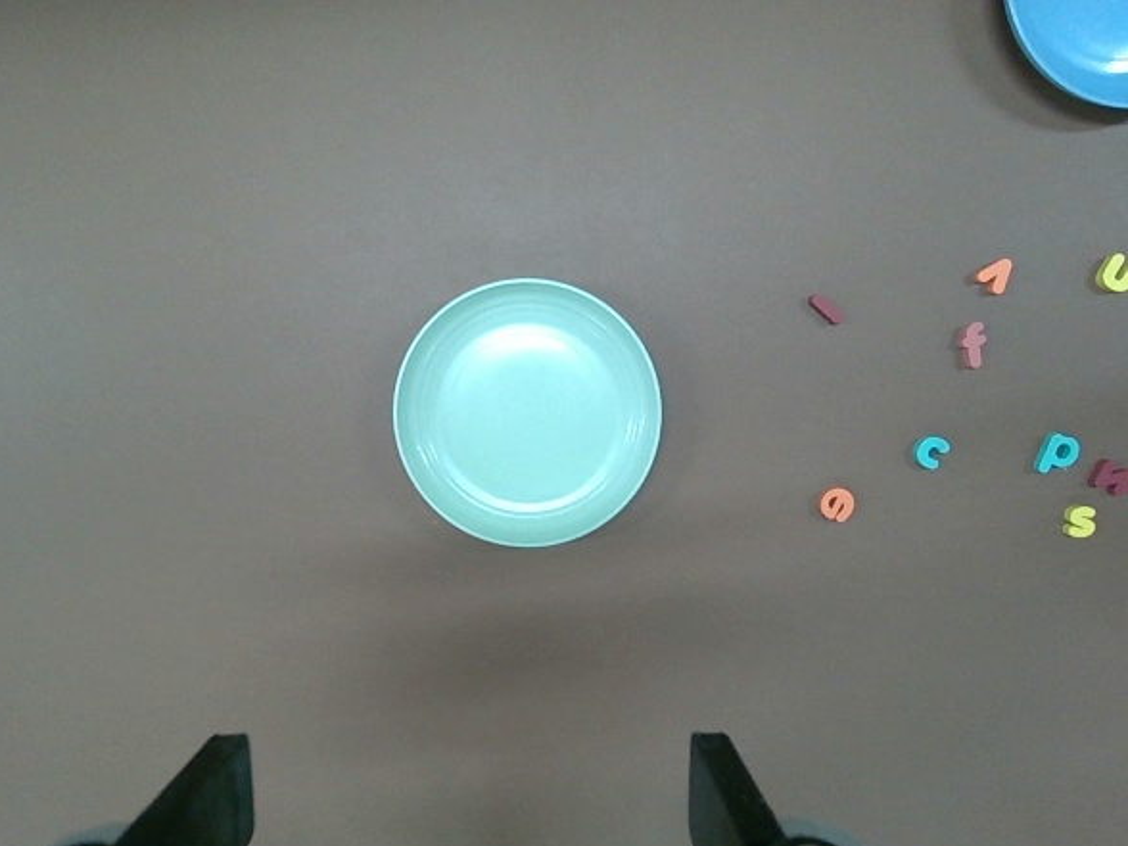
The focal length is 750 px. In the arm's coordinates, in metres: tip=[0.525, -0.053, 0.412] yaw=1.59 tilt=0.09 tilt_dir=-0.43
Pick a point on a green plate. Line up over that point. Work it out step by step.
Green plate: at (528, 411)
Going straight down, the gripper lands at: (528, 457)
Gap right in the picture ≈ 0.001 m
Gap up in the picture ≈ 0.035 m
Picture right, in the arm's axes = (cos(yaw), sin(yaw)) = (cos(1.59), sin(1.59)) = (-0.019, 1.000)
Picture up, in the arm's axes = (-sin(yaw), cos(yaw)) = (-1.000, -0.019)
Move = gap right * picture right + gap up * picture up = 0.001 * (-0.019, 1.000) + 0.035 * (-1.000, -0.019) = (-0.035, 0.000) m
New position = tip + move = (0.525, -0.053) + (-0.035, 0.000) = (0.490, -0.053) m
Length of the move = sqrt((-0.035)^2 + 0.000^2) = 0.035 m
Lined up before moving (within 0.02 m)? 0.035 >= 0.02, so no
